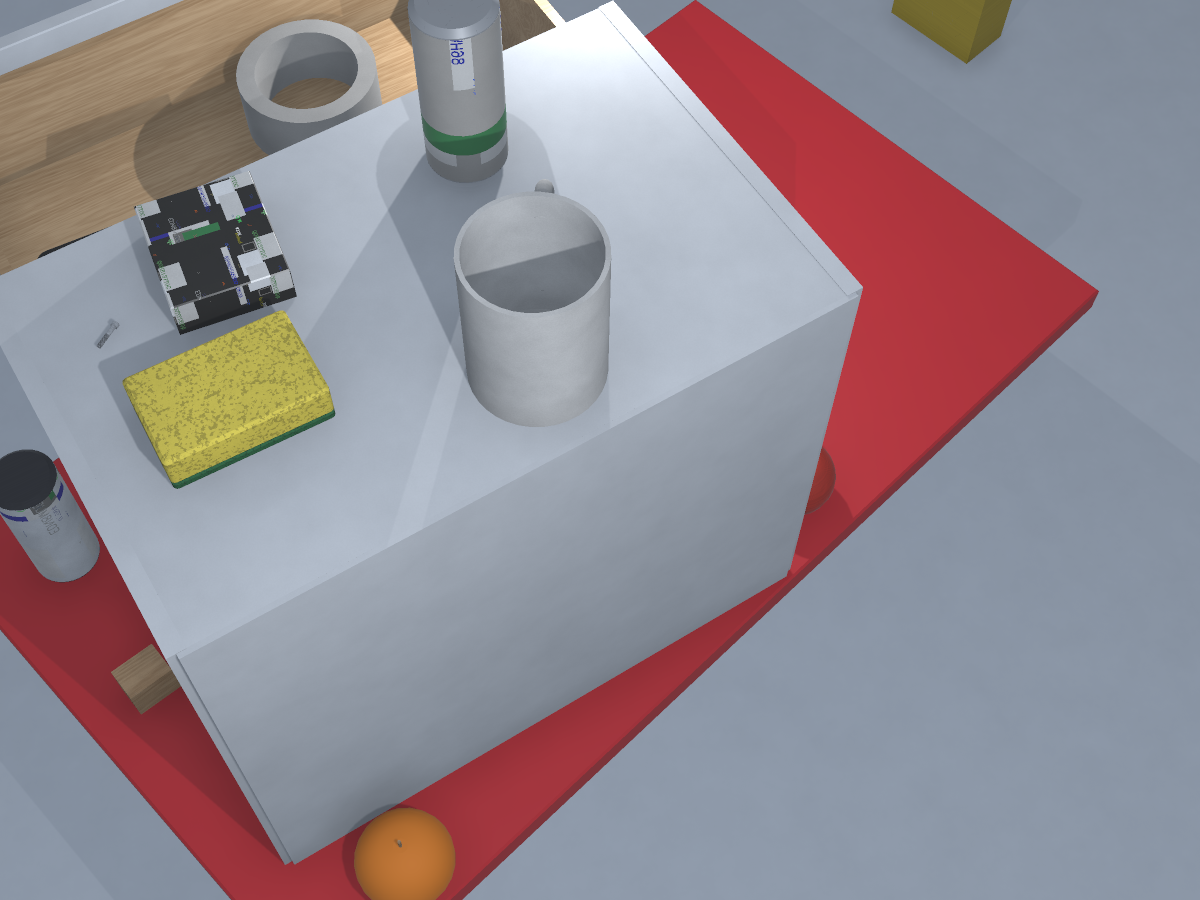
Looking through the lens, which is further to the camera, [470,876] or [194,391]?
[470,876]

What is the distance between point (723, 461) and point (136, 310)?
0.386m

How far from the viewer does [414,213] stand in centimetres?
100.2

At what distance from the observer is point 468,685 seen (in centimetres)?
110.8

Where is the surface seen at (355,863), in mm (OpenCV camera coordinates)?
(-177, 299, 1145)

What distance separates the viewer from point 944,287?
1465 millimetres

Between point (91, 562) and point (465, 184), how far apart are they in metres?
0.511

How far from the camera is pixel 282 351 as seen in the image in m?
0.912

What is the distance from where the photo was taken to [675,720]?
2044mm

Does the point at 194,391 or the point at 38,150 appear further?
the point at 38,150

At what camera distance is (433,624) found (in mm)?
996

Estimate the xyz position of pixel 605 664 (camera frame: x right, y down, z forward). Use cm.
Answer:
(0.4, 16.7, 123.3)

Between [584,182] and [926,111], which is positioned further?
[926,111]

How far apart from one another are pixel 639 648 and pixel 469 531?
0.359m

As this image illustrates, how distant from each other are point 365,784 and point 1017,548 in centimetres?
127.4

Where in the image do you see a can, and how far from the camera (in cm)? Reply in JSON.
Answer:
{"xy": [460, 86], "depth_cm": 93.4}

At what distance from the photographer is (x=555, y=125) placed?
3.412ft

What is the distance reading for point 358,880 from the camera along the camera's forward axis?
1.145 m
